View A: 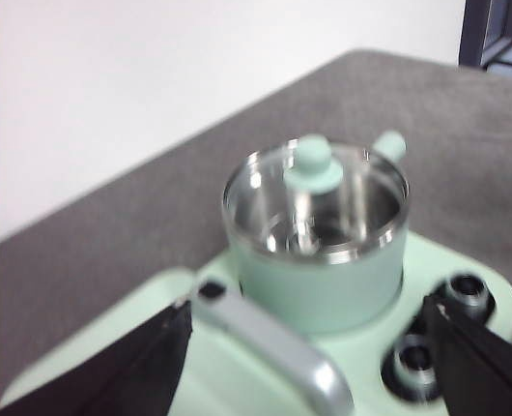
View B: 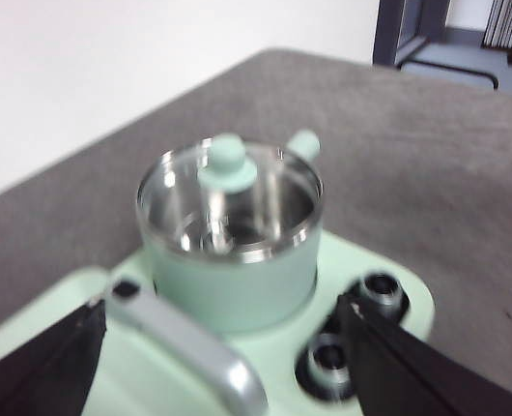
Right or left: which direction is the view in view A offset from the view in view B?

left

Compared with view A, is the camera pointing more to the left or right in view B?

right

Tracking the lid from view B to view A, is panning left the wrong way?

yes

